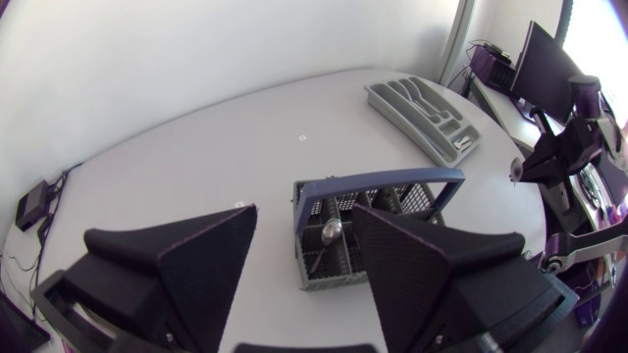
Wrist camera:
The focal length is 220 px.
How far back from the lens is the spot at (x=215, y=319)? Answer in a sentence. The camera sees the spot at (x=215, y=319) at a depth of 6.1 cm.
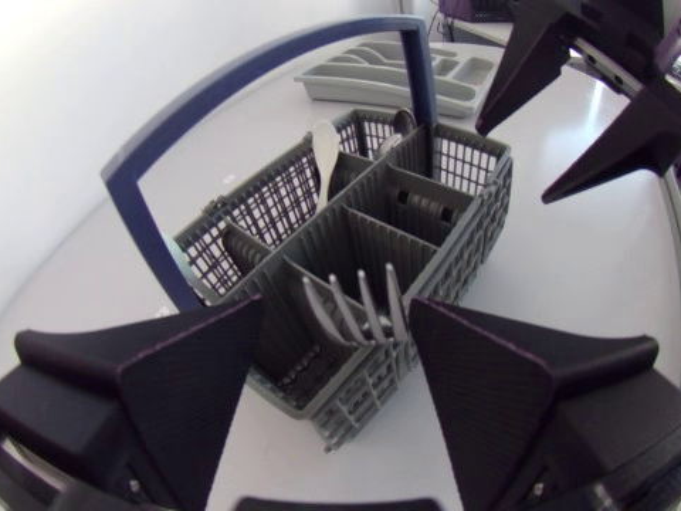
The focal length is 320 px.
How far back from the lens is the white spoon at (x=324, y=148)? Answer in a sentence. The camera sees the white spoon at (x=324, y=148) at a depth of 24.4 cm.
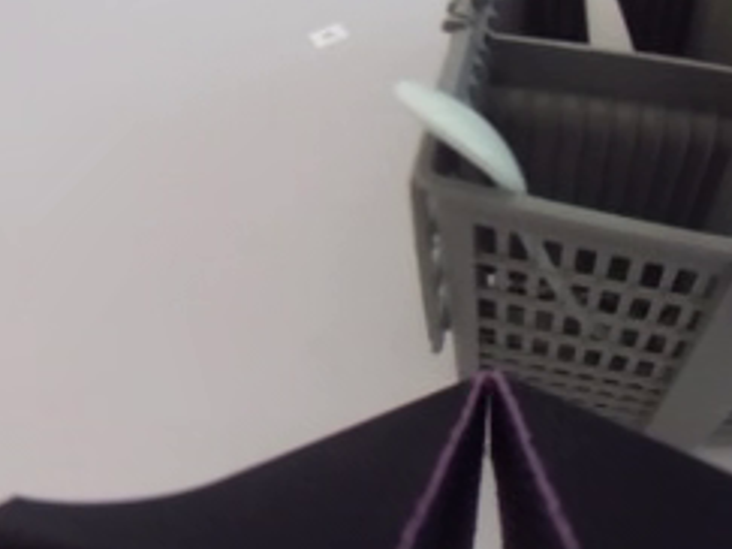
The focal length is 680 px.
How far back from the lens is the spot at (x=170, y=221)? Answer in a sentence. The camera sees the spot at (x=170, y=221) at a depth of 29.3 cm.
